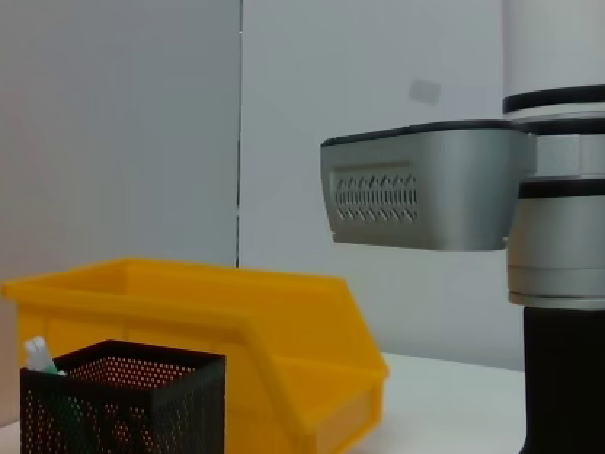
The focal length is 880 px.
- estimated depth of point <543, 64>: 13.8 inches.
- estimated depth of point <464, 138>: 12.7 inches.
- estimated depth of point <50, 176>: 26.3 inches.
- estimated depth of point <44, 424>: 15.4 inches.
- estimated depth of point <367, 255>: 35.8 inches.
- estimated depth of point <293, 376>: 24.1 inches.
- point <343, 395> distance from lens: 21.4 inches.
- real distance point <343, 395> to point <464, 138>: 10.2 inches.
